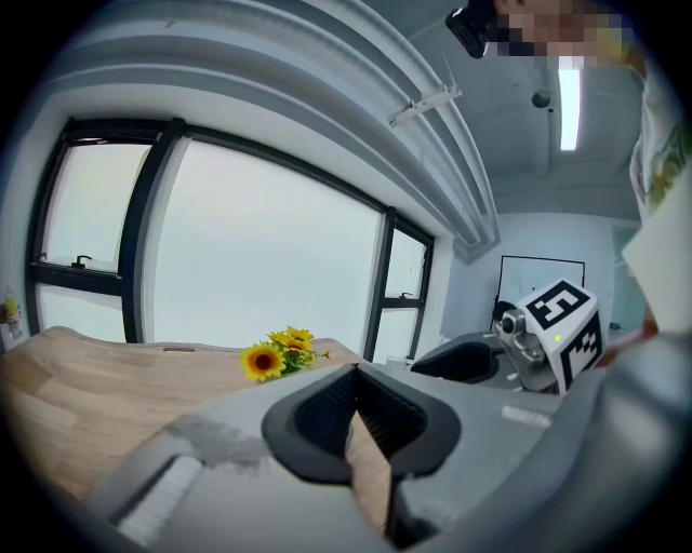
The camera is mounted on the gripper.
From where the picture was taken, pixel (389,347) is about 1.63 m away.
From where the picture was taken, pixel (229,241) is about 0.75 m away.
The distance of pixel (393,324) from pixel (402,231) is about 0.94 m.
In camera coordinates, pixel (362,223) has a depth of 1.27 m.
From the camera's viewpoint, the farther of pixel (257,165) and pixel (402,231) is pixel (402,231).
